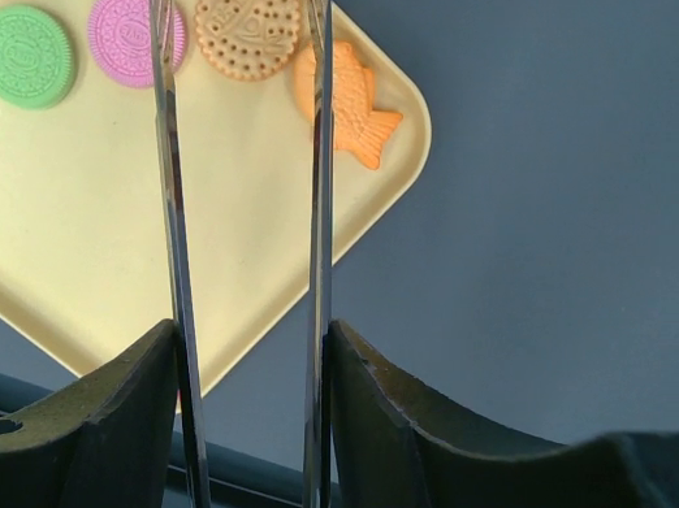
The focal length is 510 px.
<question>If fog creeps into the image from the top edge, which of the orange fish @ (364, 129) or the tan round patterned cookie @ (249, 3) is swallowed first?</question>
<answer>The tan round patterned cookie.</answer>
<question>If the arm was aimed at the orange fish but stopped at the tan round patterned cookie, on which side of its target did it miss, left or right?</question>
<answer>Left.</answer>
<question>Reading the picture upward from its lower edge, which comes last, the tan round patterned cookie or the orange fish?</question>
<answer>The tan round patterned cookie.</answer>
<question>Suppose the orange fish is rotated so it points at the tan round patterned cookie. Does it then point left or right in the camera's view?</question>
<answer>Left.</answer>
